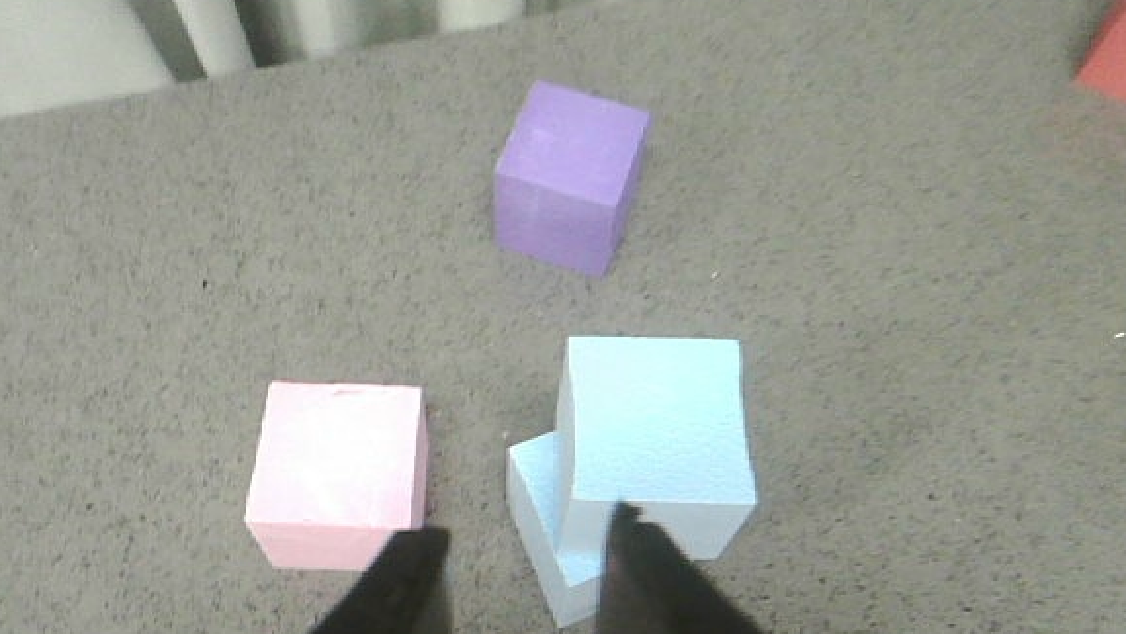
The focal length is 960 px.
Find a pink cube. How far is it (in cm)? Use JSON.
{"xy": [341, 449], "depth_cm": 37.2}
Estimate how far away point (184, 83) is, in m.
0.543
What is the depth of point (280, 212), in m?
0.501
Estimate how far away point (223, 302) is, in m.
0.474
